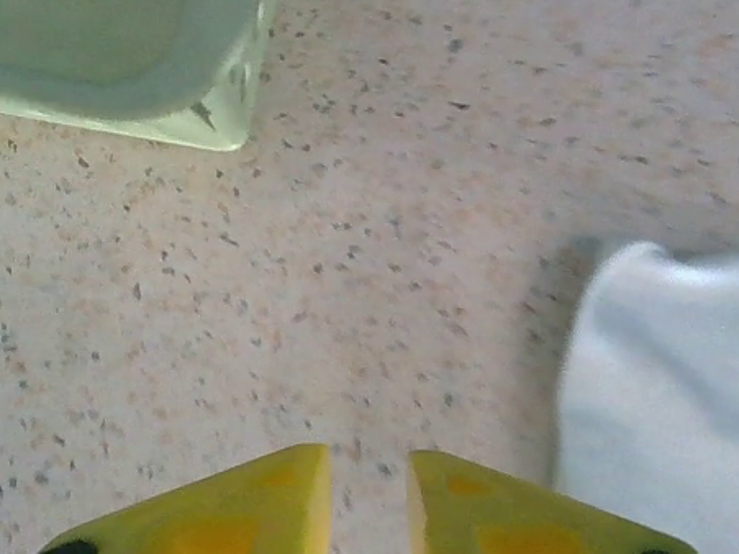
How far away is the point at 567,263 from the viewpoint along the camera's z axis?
17.4 cm

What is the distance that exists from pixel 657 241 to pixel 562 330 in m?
0.04

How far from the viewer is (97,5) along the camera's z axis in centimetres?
16.9

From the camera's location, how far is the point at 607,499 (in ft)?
0.58

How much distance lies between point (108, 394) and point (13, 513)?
42 mm

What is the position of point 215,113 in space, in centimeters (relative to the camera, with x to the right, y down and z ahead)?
(-3.1, -3.3, 12.6)

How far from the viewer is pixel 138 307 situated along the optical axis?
6.82 inches

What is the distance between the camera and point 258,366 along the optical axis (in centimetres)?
17.4

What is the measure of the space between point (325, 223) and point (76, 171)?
70 mm

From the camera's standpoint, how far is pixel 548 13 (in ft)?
0.56

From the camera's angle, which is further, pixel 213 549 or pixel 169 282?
pixel 169 282

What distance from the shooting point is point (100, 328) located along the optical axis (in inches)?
6.82

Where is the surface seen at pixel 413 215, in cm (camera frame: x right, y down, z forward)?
(1.2, -1.7, 17.3)

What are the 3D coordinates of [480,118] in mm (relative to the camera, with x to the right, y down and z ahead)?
(30, -43, 172)

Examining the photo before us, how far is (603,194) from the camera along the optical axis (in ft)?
0.57

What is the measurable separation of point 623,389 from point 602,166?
61 millimetres

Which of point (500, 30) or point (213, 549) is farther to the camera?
point (500, 30)

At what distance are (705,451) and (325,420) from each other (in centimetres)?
10.4

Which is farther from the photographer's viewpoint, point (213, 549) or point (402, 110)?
point (402, 110)

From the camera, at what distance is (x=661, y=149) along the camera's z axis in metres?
0.17

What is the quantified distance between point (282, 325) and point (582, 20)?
11.7cm
